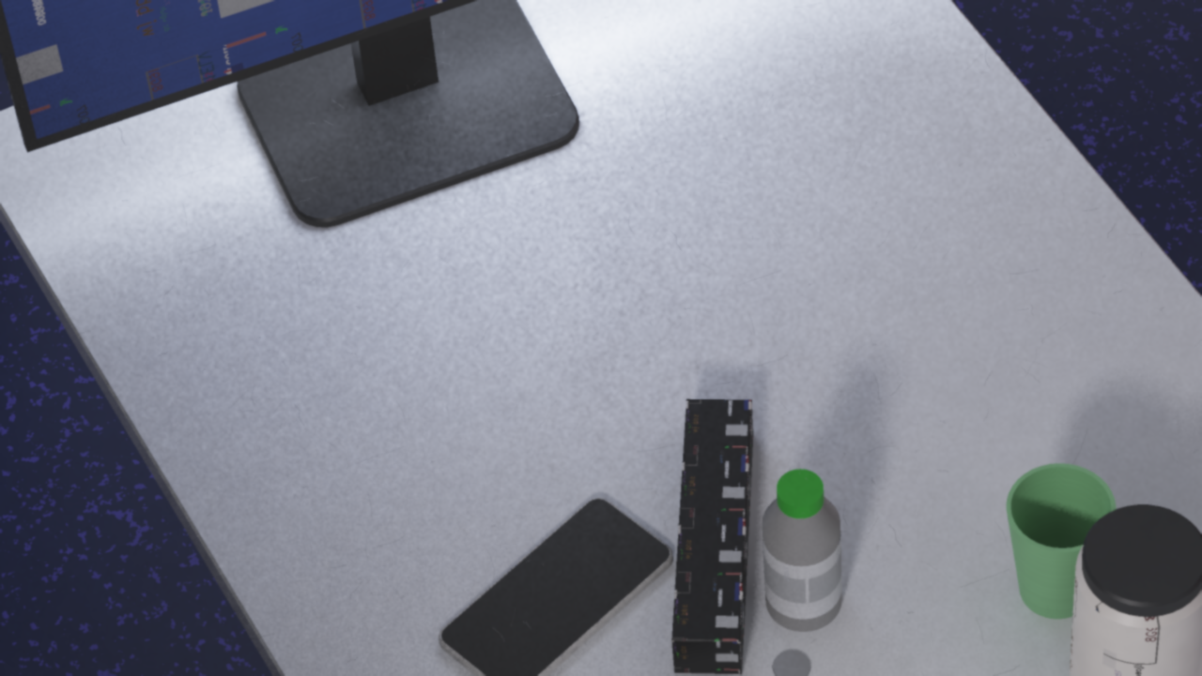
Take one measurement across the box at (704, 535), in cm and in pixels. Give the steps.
Real span ≈ 4.6 cm
Opposite edges: (678, 534), (747, 538)
Span in pixels = sqrt((747 - 678)^2 + (538 - 534)^2) = 69 px
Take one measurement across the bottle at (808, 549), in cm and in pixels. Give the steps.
Real span ≈ 4.9 cm
Opposite edges: (764, 551), (840, 548)
Span in pixels = sqrt((840 - 764)^2 + (551 - 548)^2) = 76 px
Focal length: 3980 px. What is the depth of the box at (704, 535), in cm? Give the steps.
Distance = focal length * real span / span in pixels = 3980 * 4.6 / 69 = 265.3 cm
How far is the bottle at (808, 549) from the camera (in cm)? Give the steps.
Distance = focal length * real span / span in pixels = 3980 * 4.9 / 76 = 256.6 cm
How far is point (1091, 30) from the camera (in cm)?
392.8
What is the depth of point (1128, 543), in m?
2.47
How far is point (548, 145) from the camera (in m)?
2.87
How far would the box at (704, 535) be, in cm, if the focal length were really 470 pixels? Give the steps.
Distance = focal length * real span / span in pixels = 470 * 4.6 / 69 = 31.3 cm
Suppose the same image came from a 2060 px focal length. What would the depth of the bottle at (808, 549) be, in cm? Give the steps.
Distance = focal length * real span / span in pixels = 2060 * 4.9 / 76 = 132.8 cm
